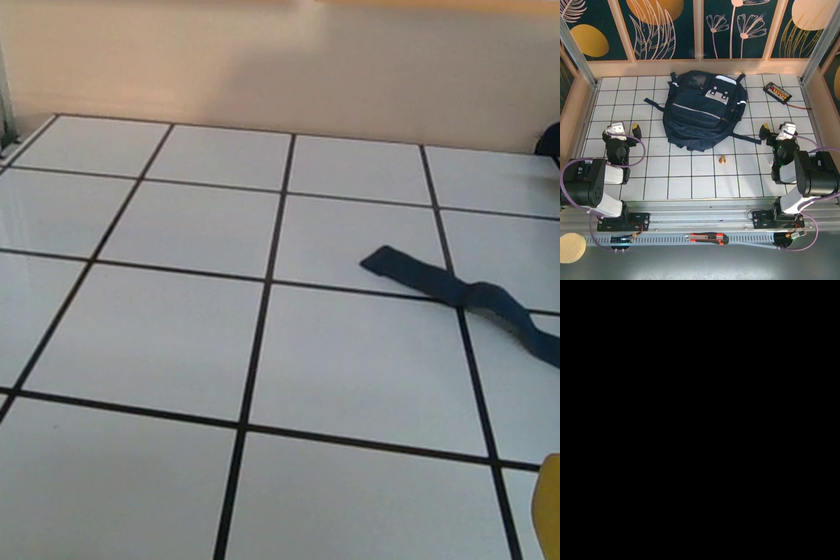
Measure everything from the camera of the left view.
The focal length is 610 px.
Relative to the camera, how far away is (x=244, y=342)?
0.29 m

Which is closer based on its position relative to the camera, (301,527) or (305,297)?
(301,527)

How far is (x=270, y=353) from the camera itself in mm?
287

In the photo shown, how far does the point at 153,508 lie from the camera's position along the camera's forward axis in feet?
0.71

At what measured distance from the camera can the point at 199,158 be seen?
1.457 feet

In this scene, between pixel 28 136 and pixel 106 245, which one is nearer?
pixel 106 245

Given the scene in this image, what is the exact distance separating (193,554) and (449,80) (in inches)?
15.08

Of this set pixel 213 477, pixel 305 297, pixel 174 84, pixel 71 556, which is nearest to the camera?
pixel 71 556

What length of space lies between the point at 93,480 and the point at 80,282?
12.6cm

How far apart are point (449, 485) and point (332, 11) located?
338mm

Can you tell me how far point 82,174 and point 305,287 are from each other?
190 mm

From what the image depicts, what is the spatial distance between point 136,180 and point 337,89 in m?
0.17

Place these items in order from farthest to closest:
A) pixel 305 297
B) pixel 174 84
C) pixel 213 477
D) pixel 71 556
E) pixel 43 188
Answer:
pixel 174 84, pixel 43 188, pixel 305 297, pixel 213 477, pixel 71 556

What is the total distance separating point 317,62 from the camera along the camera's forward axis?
45.9 centimetres

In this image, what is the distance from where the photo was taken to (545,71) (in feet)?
1.48

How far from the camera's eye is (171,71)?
0.47 meters

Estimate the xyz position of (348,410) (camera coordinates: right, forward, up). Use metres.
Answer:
(0.028, 0.262, -0.055)

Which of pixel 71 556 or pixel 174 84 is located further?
pixel 174 84

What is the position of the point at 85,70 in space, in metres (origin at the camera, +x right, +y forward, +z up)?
(-0.158, 0.476, 0.171)

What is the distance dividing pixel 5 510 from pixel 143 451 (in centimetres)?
5.4

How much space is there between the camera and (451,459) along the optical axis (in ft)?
0.81

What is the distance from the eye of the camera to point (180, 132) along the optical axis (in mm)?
480

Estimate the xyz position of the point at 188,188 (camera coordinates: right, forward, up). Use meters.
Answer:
(-0.062, 0.409, 0.062)
